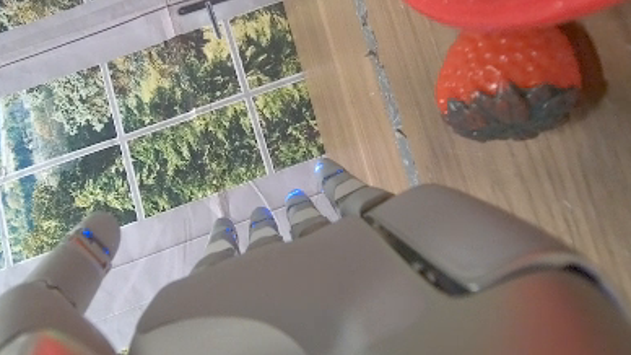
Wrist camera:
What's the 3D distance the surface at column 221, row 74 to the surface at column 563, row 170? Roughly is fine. 46 cm
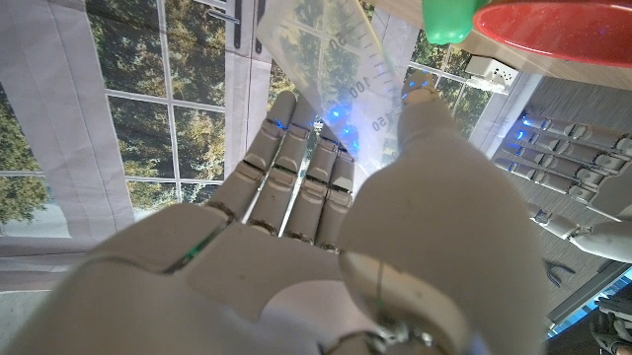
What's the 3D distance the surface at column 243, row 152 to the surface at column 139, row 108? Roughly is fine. 23 cm
